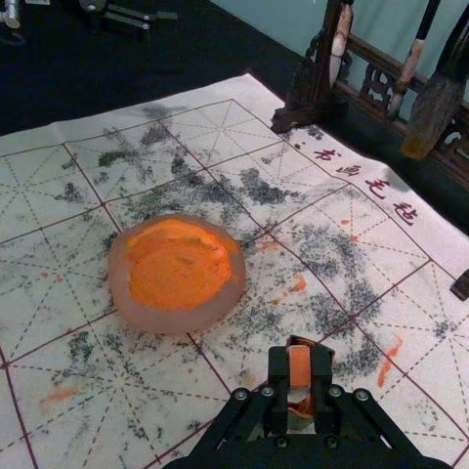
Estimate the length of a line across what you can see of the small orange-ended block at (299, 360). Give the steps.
Physical size ≈ 1.6 cm
Opposite edges: (298, 345), (301, 386)
Apparent size = √((301 − 298)² + (386 − 345)²) = 41 px
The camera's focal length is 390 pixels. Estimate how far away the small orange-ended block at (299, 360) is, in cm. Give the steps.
Distance from the camera = focal length × physical size ÷ apparent size = 390 × 1.6 ÷ 41 = 15.2 cm
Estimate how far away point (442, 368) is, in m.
0.253
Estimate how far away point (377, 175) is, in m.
0.375
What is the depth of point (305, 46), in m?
0.560
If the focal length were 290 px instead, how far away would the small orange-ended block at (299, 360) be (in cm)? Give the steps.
Distance from the camera = focal length × physical size ÷ apparent size = 290 × 1.6 ÷ 41 = 11.3 cm
